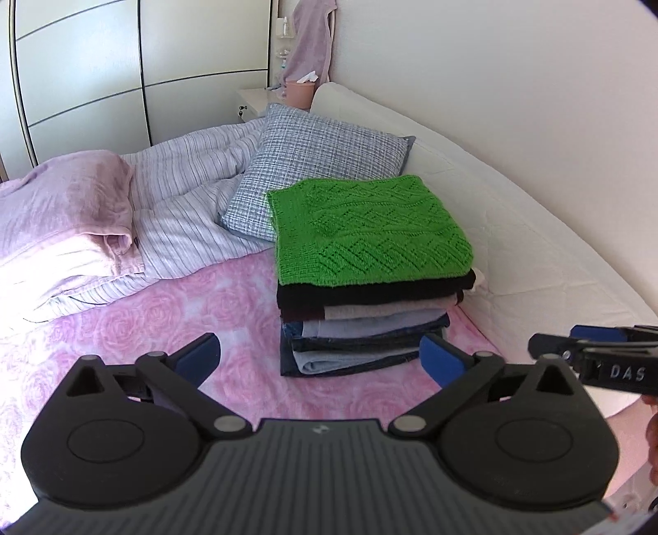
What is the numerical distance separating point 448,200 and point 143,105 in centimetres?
192.1

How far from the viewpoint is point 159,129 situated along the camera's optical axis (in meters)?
1.709

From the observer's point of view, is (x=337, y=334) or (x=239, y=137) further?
(x=239, y=137)

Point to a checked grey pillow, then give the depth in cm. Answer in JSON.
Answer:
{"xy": [329, 165], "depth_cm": 67.3}

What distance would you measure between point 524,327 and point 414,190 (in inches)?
14.23

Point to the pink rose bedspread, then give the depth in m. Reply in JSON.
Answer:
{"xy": [247, 329], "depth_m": 0.598}

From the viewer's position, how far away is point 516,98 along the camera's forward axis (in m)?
0.523

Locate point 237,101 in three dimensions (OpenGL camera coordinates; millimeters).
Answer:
(-515, 1016, -1661)

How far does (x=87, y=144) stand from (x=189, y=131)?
2.447ft

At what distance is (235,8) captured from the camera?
139.7 centimetres

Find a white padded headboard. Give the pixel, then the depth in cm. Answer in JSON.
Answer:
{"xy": [535, 247], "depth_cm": 47.7}

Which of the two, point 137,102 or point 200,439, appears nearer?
point 200,439

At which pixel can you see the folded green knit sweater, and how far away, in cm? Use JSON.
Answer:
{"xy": [370, 231], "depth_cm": 41.1}

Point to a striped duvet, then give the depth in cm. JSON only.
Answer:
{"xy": [185, 198], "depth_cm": 73.0}

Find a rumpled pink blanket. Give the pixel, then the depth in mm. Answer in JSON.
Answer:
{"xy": [66, 214], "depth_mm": 479}

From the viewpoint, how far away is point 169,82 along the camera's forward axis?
1543 millimetres

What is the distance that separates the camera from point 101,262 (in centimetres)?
51.2

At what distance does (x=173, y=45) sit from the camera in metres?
1.393

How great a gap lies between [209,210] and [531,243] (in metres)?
0.718

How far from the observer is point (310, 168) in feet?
2.196

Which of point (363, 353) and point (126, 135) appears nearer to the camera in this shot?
point (363, 353)

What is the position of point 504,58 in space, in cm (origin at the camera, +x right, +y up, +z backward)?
(44.1, 49.5, -51.0)

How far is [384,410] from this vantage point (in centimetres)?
49.3
